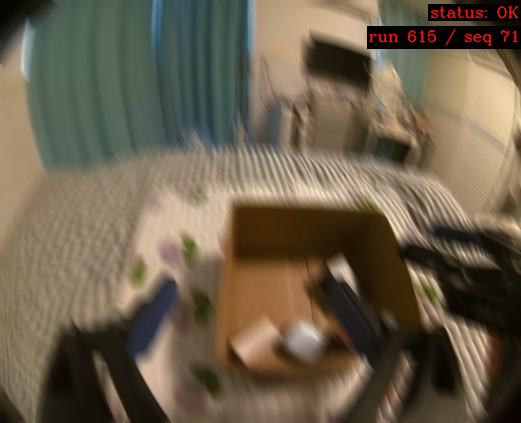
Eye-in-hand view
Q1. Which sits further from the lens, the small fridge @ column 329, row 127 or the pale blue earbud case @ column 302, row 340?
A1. small fridge

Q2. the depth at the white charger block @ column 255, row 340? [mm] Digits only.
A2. 186

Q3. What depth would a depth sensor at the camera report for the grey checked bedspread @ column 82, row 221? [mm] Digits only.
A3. 274

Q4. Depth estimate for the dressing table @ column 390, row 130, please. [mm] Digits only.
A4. 1482

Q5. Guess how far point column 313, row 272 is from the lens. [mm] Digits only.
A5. 301

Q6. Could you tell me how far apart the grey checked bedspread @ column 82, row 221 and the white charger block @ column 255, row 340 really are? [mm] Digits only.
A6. 358

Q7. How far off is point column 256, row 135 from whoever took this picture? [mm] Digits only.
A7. 2036

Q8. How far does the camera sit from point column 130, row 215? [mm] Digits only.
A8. 327

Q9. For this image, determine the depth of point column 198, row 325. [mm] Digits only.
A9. 236

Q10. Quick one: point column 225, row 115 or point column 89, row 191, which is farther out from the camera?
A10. point column 225, row 115

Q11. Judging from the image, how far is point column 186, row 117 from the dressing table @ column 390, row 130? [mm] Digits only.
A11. 2134

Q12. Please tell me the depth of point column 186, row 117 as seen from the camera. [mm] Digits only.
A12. 1867

